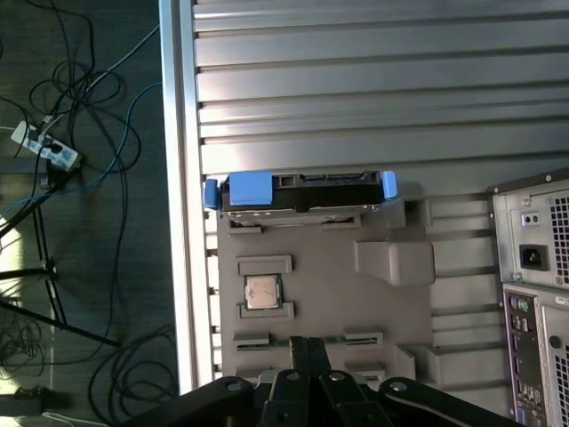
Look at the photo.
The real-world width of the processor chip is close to 3.5 centimeters.
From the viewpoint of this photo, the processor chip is 35.3 centimeters away.
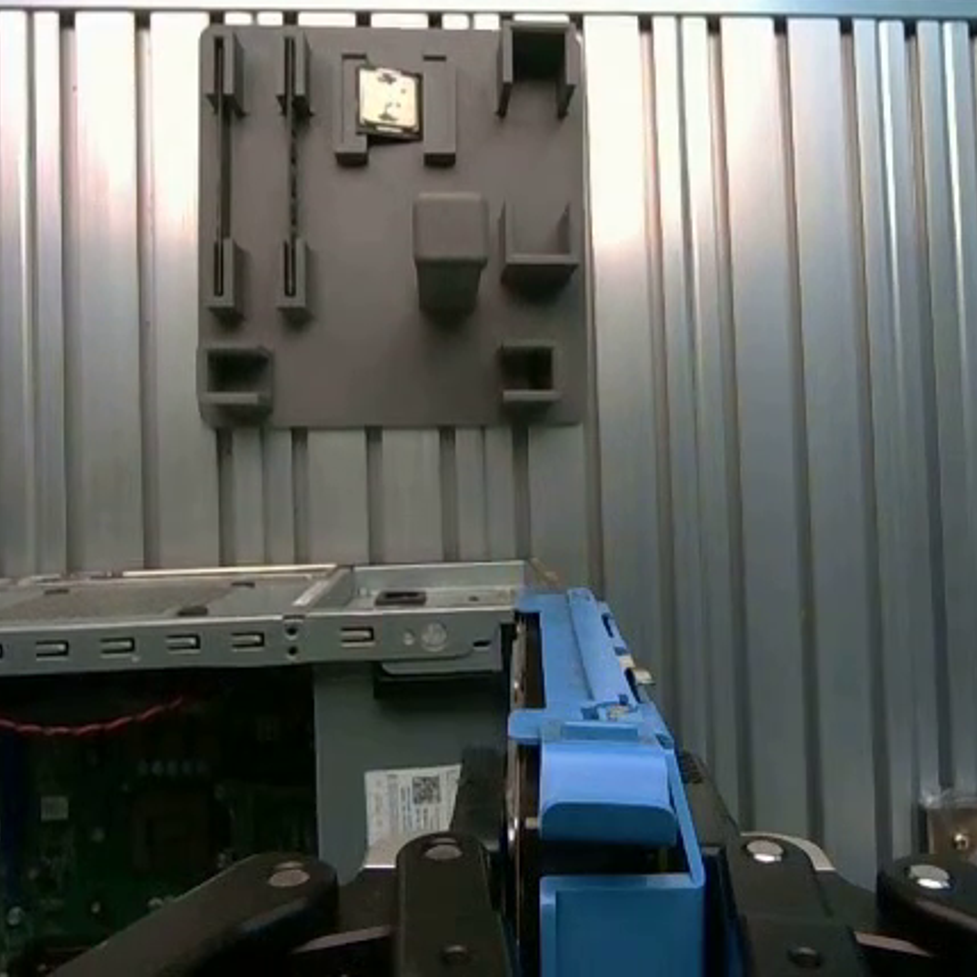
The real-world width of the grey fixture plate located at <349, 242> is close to 20.4 centimeters.
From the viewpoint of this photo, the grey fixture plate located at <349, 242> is 48.5 centimeters away.
